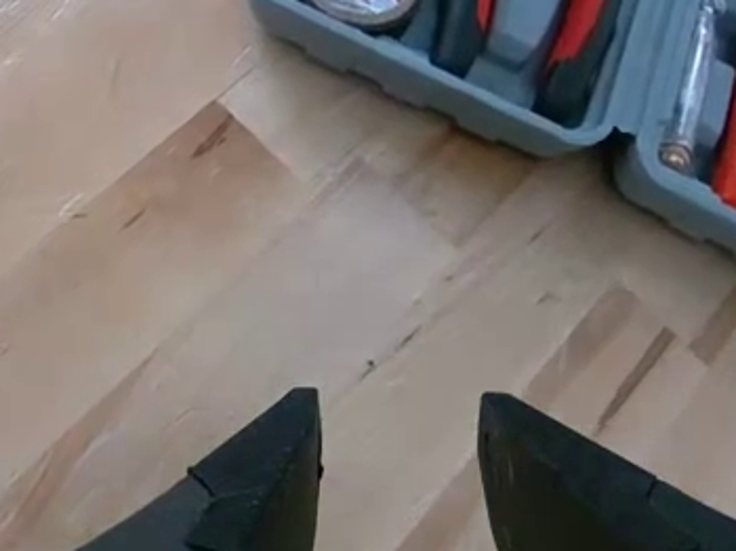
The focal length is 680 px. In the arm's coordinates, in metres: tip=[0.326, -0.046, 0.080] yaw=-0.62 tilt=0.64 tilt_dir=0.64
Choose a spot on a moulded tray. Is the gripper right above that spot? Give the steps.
Moulded tray: at (644, 66)
Going straight down, the gripper lands at: (302, 450)
Gap right in the image: about 0.106 m
Gap up in the image: about 0.121 m
Image right, in the arm's axes = (cos(yaw), sin(yaw)) = (cos(-0.62), sin(-0.62)) = (0.814, -0.581)
Image up, in the arm's axes = (-sin(yaw), cos(yaw)) = (0.581, 0.814)
Move = gap right * image right + gap up * image up = 0.106 * (0.814, -0.581) + 0.121 * (0.581, 0.814) = (0.157, 0.037) m
New position = tip + move = (0.326, -0.046) + (0.157, 0.037) = (0.483, -0.009) m
Length of the move = sqrt(0.157^2 + 0.037^2) = 0.161 m
Lined up (within 0.02 m)? 0.161 >= 0.02, so no
